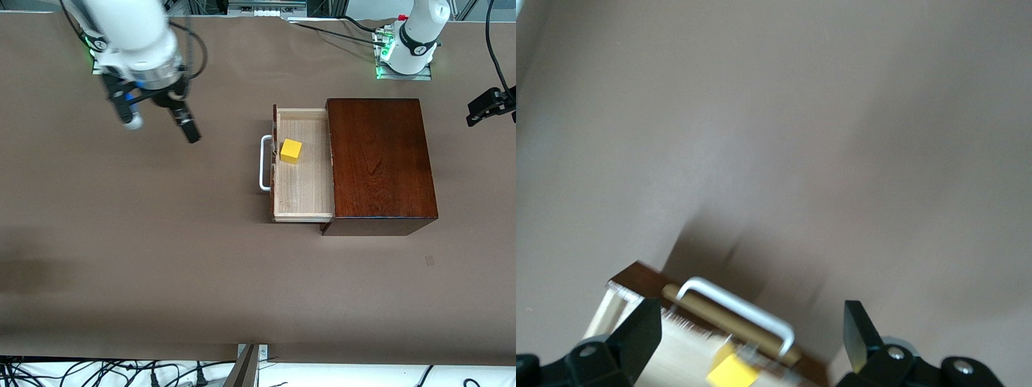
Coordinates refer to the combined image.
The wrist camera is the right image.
Under 60 centimeters from my fingertips to the block near (731, 372)? -> yes
What is the remaining forward travel for the fingers to reach the handle near (737, 305)? No need to be exact. -> roughly 24 centimeters
So is the handle near (737, 305) left of the fingers, or right of them? -> left
